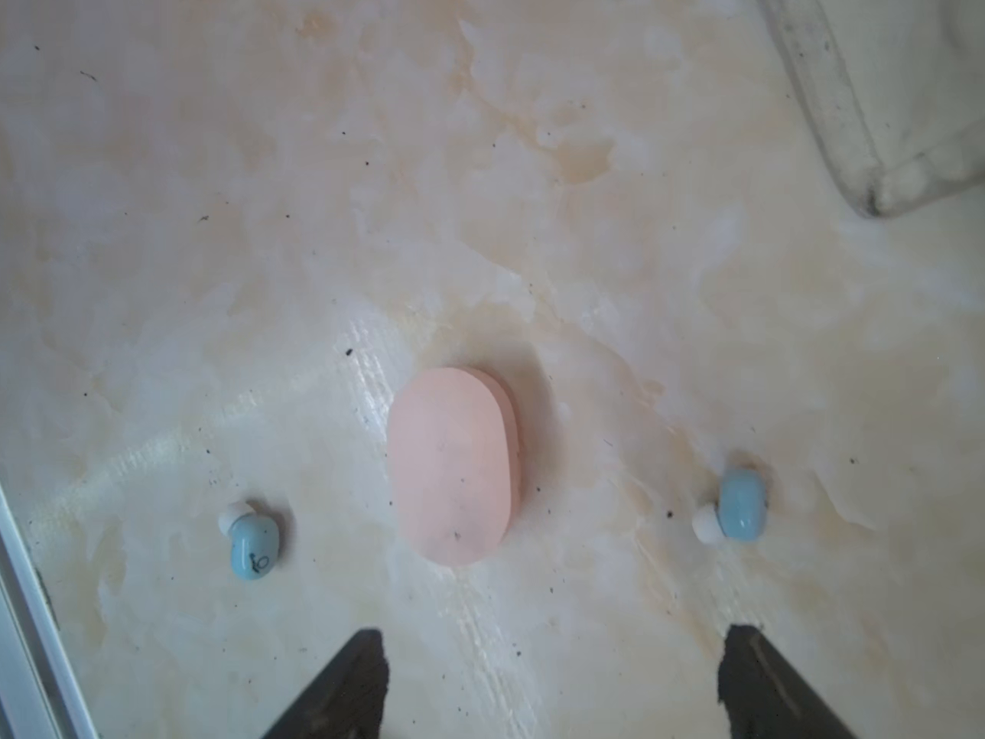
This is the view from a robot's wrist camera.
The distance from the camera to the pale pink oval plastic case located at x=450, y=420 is 164 millimetres.
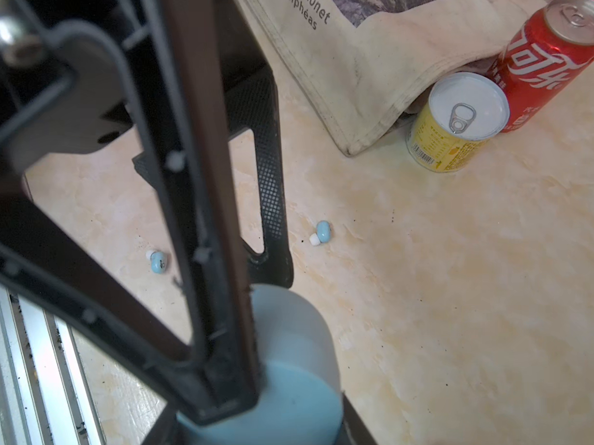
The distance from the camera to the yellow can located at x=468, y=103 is 319 millimetres.
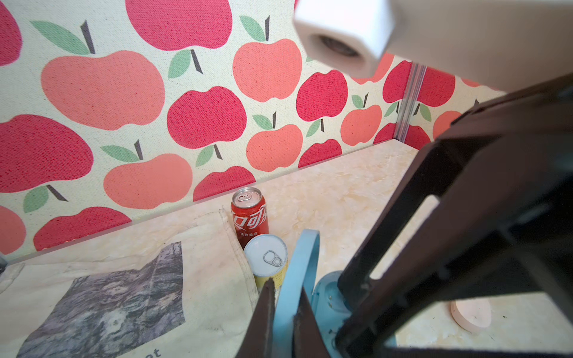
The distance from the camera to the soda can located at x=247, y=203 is 352 millimetres.
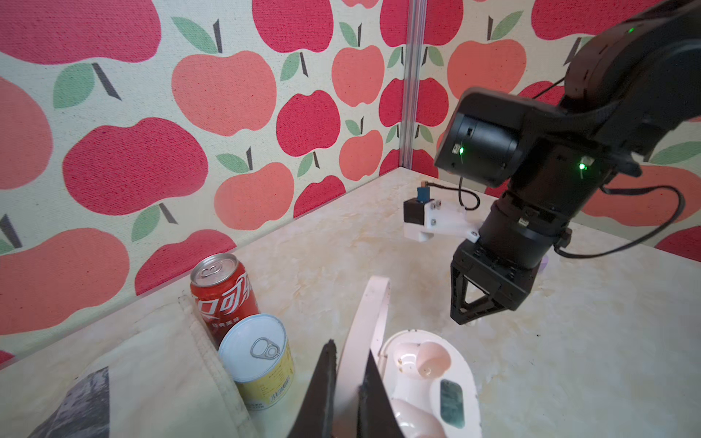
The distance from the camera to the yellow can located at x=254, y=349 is 273 millimetres.
